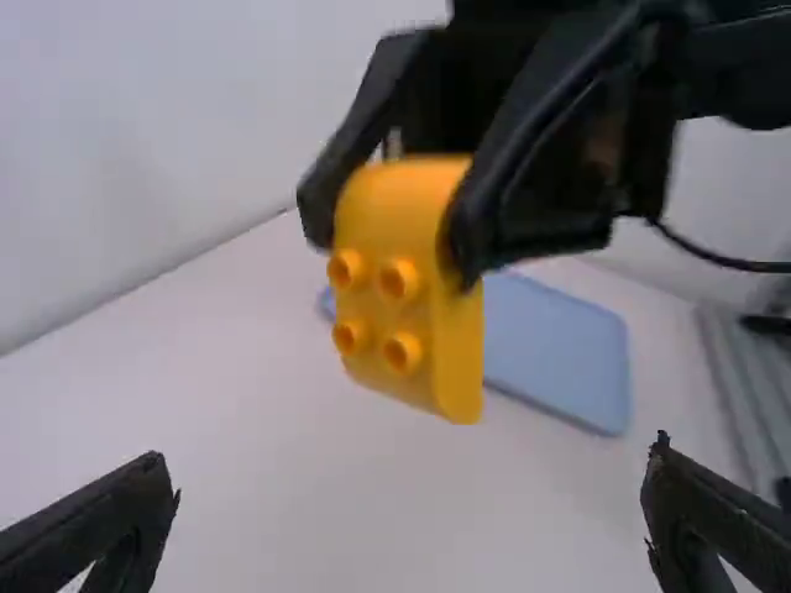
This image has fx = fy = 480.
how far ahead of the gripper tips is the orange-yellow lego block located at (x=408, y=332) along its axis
That'd be 2.0 cm.
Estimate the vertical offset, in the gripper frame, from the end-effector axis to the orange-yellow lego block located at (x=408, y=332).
You'd move 2.1 cm up.
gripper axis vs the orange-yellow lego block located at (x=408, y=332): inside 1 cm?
No.
